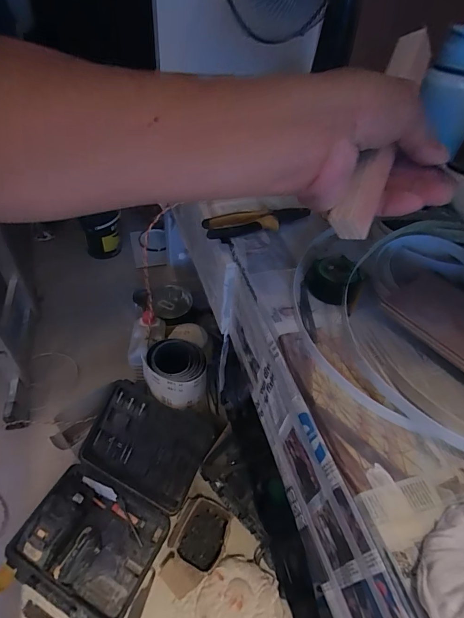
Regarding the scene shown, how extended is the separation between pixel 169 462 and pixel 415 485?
781 millimetres

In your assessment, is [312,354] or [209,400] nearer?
[312,354]

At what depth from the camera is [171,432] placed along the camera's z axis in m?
1.03

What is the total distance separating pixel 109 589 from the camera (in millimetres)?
866

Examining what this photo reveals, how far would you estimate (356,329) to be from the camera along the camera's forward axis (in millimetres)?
481

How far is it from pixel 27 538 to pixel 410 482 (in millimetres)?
939

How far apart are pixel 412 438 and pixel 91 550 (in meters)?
0.84

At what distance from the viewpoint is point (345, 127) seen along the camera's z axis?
206mm

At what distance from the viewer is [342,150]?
0.689 ft

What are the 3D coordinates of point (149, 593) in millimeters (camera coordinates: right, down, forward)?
(-196, 677, 861)

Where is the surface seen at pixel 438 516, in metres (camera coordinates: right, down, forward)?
(0.188, 0.188, 0.337)

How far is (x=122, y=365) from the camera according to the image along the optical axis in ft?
4.14

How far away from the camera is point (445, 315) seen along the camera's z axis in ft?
1.49

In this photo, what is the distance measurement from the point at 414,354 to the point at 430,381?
3.6cm

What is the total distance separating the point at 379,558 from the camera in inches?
13.02

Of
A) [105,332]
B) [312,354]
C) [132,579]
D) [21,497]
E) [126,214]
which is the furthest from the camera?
[126,214]

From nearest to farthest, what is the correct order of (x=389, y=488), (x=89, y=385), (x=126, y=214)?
(x=389, y=488), (x=89, y=385), (x=126, y=214)

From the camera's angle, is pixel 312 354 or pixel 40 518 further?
pixel 40 518

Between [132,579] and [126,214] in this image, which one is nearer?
[132,579]

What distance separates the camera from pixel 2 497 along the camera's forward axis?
100.1 cm

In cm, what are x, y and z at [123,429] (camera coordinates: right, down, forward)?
(-31.8, 35.1, 105.3)

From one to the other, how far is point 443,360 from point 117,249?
1558 mm

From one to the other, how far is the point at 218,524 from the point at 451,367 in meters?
0.81
